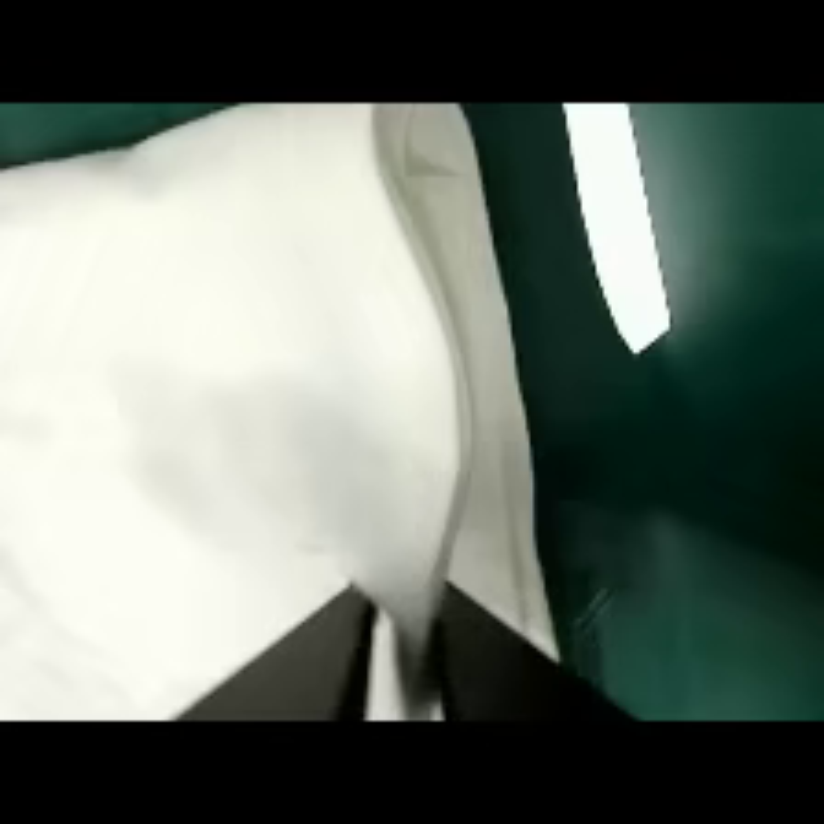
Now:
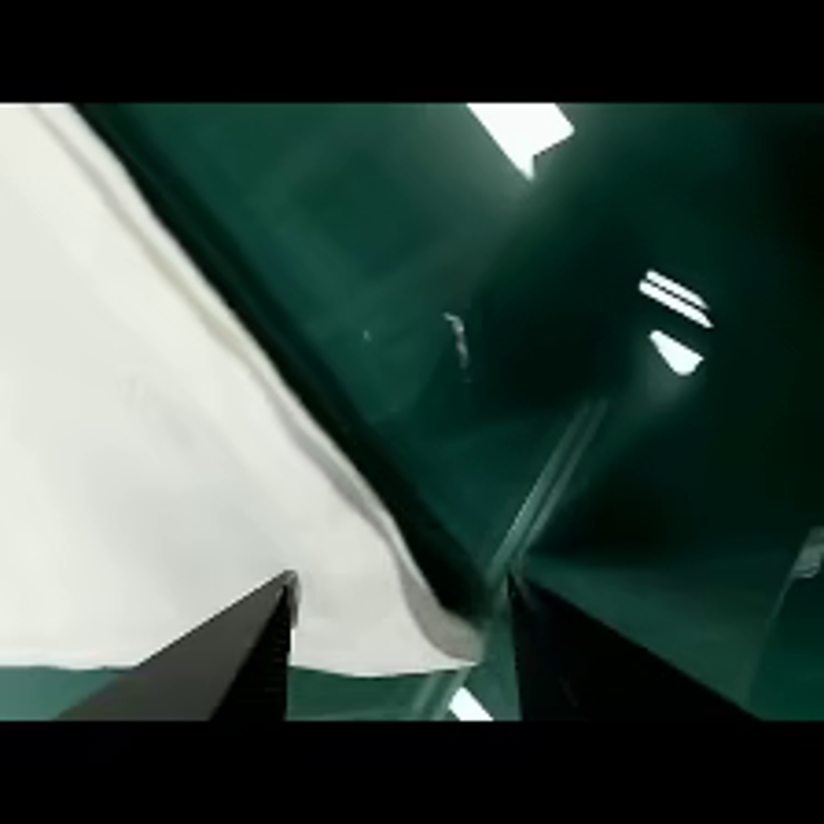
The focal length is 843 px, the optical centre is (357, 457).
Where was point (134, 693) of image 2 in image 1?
on the gripper
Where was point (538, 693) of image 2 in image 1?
on the gripper
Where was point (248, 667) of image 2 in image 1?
on the gripper
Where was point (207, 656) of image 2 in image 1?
on the gripper
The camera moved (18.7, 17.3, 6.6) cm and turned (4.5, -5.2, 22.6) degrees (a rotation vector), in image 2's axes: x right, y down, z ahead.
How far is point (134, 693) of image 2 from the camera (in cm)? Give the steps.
Same point in image 1: it moves with the camera, so can't triangulate
Depth ~ 11.4 cm
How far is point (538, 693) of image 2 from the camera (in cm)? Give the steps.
Same point in image 1: it moves with the camera, so can't triangulate
Depth ~ 14.3 cm
